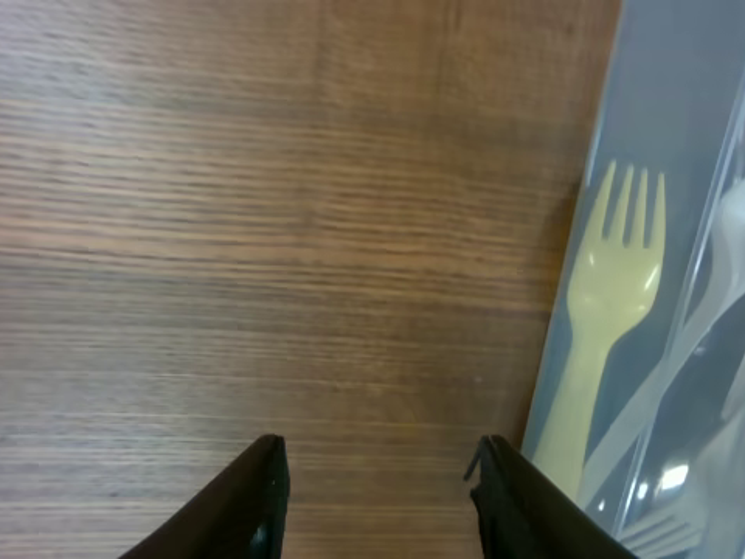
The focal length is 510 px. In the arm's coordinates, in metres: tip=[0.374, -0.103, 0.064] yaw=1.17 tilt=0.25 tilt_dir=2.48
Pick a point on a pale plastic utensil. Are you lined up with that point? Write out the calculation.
Pale plastic utensil: pixel (612, 288)
Going straight down, the gripper lands at: (370, 333)
Gap right in the picture ≈ 0.084 m
Gap up in the picture ≈ 0.015 m
Picture right, in the arm's axes = (cos(yaw), sin(yaw)) = (cos(1.17), sin(1.17)) = (0.390, 0.921)
Picture up, in the arm's axes = (-sin(yaw), cos(yaw)) = (-0.921, 0.390)
Move = gap right × picture right + gap up × picture up = 0.084 × (0.390, 0.921) + 0.015 × (-0.921, 0.390) = (0.019, 0.083) m
Goal = tip + move = (0.374, -0.103) + (0.019, 0.083) = (0.393, -0.020) m
Distance to move = √(0.019² + 0.083²) = 0.085 m
Lined up (within 0.02 m)? 0.085 ≥ 0.02, so no
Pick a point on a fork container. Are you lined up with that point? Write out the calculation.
Fork container: pixel (736, 72)
Going straight down, the gripper lands at: (370, 333)
Gap right in the picture ≈ 0.117 m
Gap up in the picture ≈ 0.085 m
Picture right, in the arm's axes = (cos(yaw), sin(yaw)) = (cos(1.17), sin(1.17)) = (0.390, 0.921)
Picture up, in the arm's axes = (-sin(yaw), cos(yaw)) = (-0.921, 0.390)
Move = gap right × picture right + gap up × picture up = 0.117 × (0.390, 0.921) + 0.085 × (-0.921, 0.390) = (-0.033, 0.141) m
Goal = tip + move = (0.374, -0.103) + (-0.033, 0.141) = (0.341, 0.038) m
Distance to move = √((-0.033)² + 0.141²) = 0.145 m
Lined up (within 0.02 m)? 0.145 ≥ 0.02, so no
